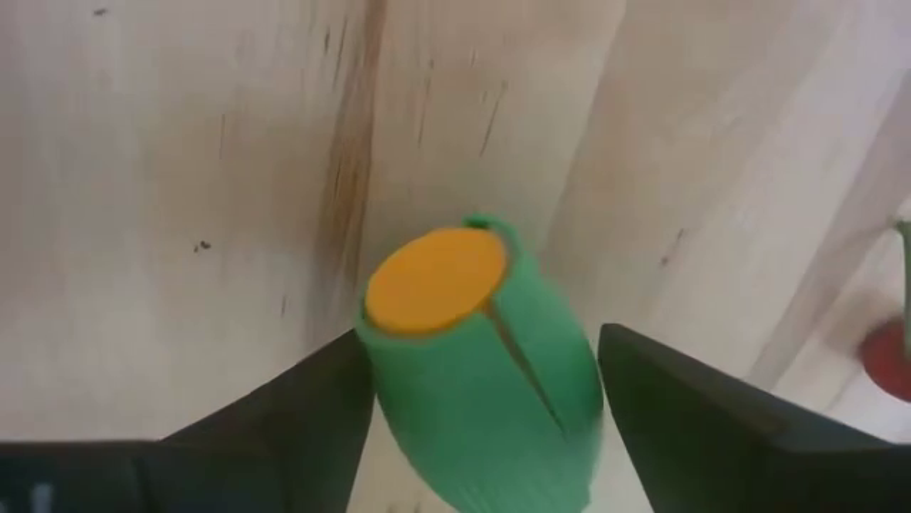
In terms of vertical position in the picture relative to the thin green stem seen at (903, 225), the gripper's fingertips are further down.
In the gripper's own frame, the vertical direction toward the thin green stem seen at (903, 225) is up.
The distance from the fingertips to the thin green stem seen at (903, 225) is 4.6 in.
